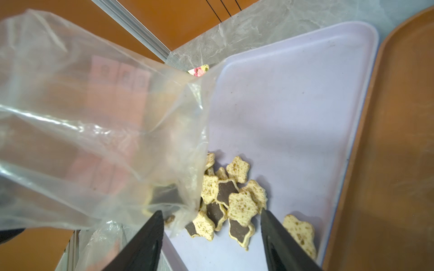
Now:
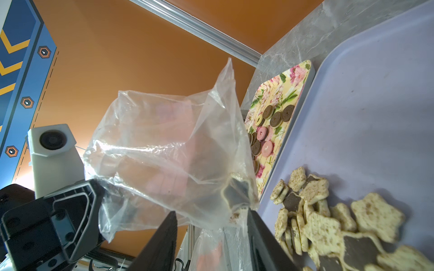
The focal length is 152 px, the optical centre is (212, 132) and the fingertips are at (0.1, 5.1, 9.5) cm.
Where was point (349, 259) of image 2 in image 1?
[219, 197]
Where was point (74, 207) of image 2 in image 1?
out of view
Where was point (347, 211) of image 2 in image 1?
[224, 171]
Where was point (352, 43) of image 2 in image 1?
[233, 60]
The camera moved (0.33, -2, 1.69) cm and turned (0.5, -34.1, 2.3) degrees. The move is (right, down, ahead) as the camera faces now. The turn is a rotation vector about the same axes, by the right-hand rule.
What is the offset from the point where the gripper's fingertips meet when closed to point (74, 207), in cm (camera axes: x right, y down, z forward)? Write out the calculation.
Same point in image 1: out of view, so can't triangulate
Depth by eye ≈ 15.1 cm
Right of the camera ≈ -13.7 cm
Down from the camera ≈ 7.0 cm
Offset = (right, down, depth) − fingertips = (-13.7, 7.0, 15.1) − (0.1, 5.1, 9.5) = (-13.8, 1.9, 5.6) cm
If I closed now, would that point be between the fingertips? no
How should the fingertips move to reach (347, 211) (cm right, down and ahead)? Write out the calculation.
Same point in image 1: (224, 171)
Lens distortion: small
With the camera's turn undone = (224, 171) rotated by (-0.5, 34.1, -2.3) degrees = (336, 181)
Parallax in y = 181 − 211 = -30 px
Pixels from centre = 181 − 132 = 49 px
Depth = (focal length × move down − pixels from centre × move ahead) / parallax = (152 × (-2) − 49 × 1.69) / (-30) = (-304 − 82.81) / (-30) = -386.81 / (-30) = 12.9 cm
Right of the camera ≈ 11.6 cm
Down from the camera ≈ 6.3 cm
Offset = (right, down, depth) − fingertips = (11.6, 6.3, 12.9) − (0.1, 5.1, 9.5) = (11.5, 1.2, 3.4) cm
If I closed now, would that point be between the fingertips? no
